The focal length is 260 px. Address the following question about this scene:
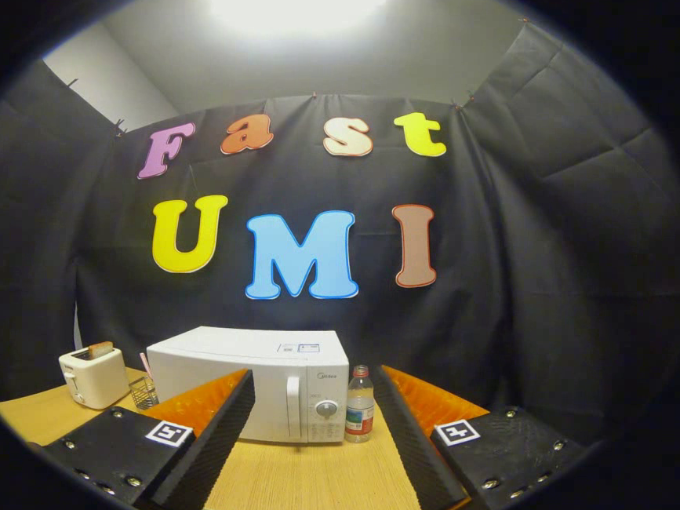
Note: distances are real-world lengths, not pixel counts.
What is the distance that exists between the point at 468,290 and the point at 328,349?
53.3 cm

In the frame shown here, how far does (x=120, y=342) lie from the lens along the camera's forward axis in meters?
0.668

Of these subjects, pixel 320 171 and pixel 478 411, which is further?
pixel 320 171

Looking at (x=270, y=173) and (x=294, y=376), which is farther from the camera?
(x=270, y=173)

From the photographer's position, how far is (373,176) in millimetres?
842

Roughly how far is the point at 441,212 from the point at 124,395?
4.039ft

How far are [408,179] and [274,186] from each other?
46.0cm

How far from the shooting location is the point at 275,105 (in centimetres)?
92.1

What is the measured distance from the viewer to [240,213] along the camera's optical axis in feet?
2.677

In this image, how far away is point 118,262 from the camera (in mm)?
727

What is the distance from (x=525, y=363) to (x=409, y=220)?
0.645 m

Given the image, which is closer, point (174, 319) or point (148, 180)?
point (174, 319)

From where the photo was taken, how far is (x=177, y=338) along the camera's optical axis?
0.466 meters

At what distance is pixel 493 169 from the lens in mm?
766

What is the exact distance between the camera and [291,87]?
169.8 centimetres

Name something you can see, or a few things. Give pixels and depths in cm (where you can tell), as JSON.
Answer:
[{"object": "toaster", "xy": [92, 377]}, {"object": "wooden table", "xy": [310, 479]}, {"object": "bottle", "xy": [361, 405], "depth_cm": 41.1}, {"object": "square black-and-white marker", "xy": [169, 433], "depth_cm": 5.3}, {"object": "white microwave", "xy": [262, 382], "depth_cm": 37.9}]

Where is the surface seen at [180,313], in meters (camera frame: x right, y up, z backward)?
(-0.540, -0.223, -0.733)

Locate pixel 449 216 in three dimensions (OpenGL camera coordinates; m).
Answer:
(0.373, 0.155, -0.815)
